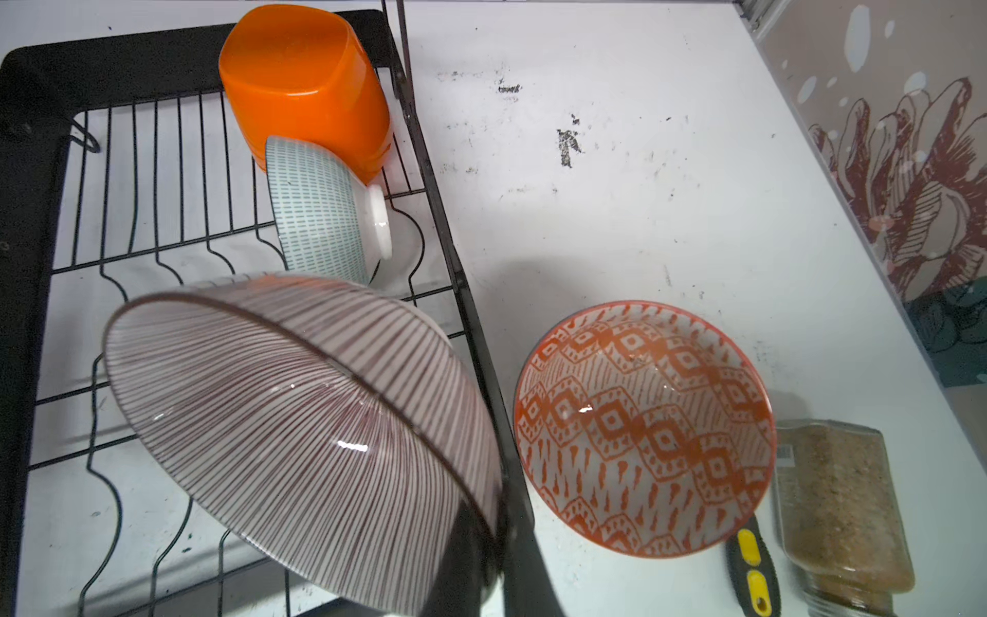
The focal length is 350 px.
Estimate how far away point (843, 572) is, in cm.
20.9
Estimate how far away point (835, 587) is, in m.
0.21
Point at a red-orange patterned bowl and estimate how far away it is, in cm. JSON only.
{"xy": [640, 427], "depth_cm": 20.9}
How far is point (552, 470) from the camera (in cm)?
19.4
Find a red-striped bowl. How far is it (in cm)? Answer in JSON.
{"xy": [298, 417], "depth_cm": 12.8}
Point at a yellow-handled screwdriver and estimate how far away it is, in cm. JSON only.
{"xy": [751, 566], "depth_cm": 22.4}
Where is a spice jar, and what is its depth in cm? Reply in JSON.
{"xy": [838, 508], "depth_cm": 21.7}
